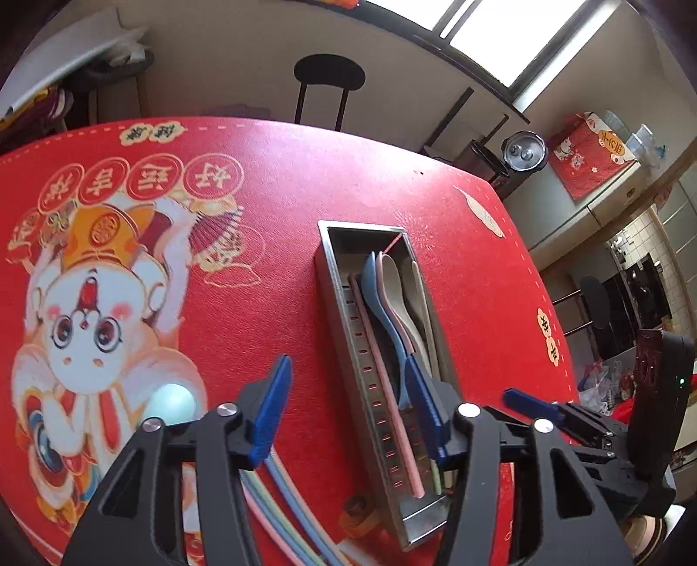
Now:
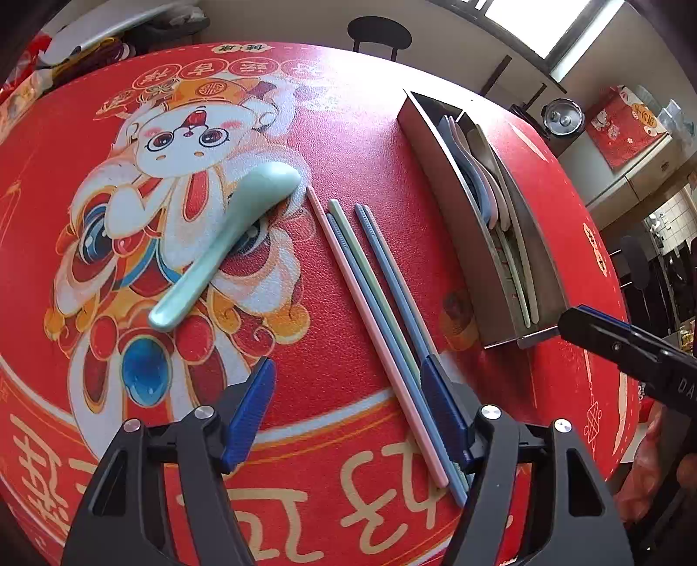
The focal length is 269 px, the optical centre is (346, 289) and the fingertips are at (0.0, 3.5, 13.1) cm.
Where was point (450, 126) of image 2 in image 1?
[375, 270]
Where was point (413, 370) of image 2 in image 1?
[315, 562]
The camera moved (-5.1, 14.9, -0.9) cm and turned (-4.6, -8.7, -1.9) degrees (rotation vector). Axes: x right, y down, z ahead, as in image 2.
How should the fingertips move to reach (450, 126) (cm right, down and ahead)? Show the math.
Match in image 1: (375, 270)
Lens distortion: too large to triangulate
Depth by eye ≈ 23.9 cm
Right of the camera ≈ 11.4 cm
Down from the camera ≈ -18.0 cm
From the fingertips = (right, down, depth) - fingertips = (11.4, -18.0, 23.9) - (0.0, 3.5, 13.1) = (11.4, -21.5, 10.8) cm
Between the fingers? no
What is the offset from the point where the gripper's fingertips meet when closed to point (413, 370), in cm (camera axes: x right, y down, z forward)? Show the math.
Match in image 1: (315, 562)
Lens distortion: too large to triangulate
Depth by eye ≈ 15.2 cm
Right of the camera ≈ 4.0 cm
Down from the camera ≈ 4.8 cm
From the fingertips = (right, down, depth) - fingertips = (4.0, 4.8, 15.2) - (0.0, 3.5, 13.1) = (4.0, 1.3, 2.1) cm
Between the fingers? no
